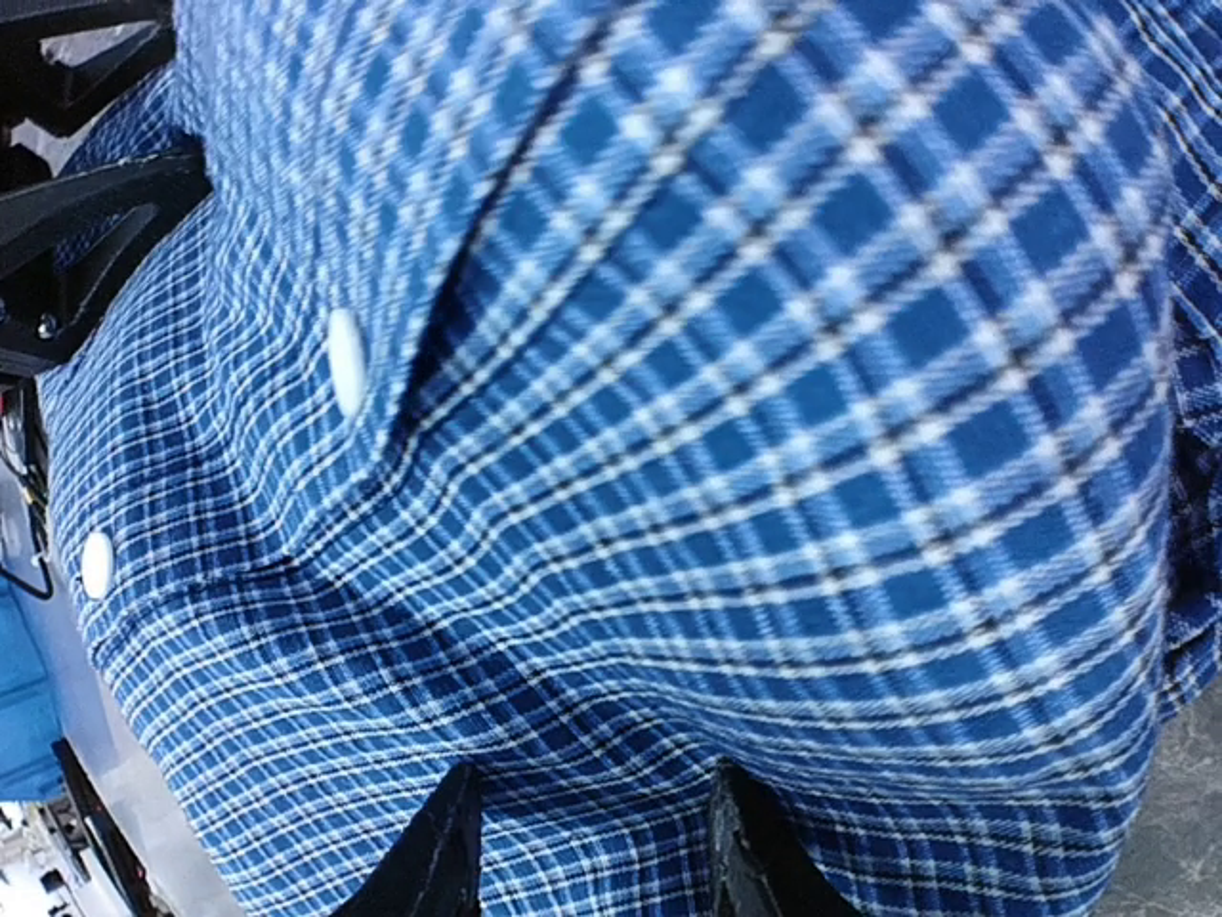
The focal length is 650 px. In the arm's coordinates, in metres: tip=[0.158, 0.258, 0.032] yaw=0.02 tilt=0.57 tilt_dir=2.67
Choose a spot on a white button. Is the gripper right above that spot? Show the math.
White button: at (104, 572)
Going straight down, the gripper lands at: (596, 791)
Offset right in the image: about -0.088 m
Offset up in the image: about 0.029 m
Image right, in the arm's axes = (cos(yaw), sin(yaw)) = (cos(0.02), sin(0.02)) = (1.000, 0.020)
Image up, in the arm's axes = (-sin(yaw), cos(yaw)) = (-0.020, 1.000)
Move = offset right * image right + offset up * image up = -0.088 * (1.000, 0.020) + 0.029 * (-0.020, 1.000) = (-0.089, 0.027) m
New position = tip + move = (0.158, 0.258) + (-0.089, 0.027) = (0.069, 0.285) m
Length of the move = sqrt((-0.089)^2 + 0.027^2) = 0.093 m
Lined up (within 0.02 m)? 0.093 >= 0.02, so no
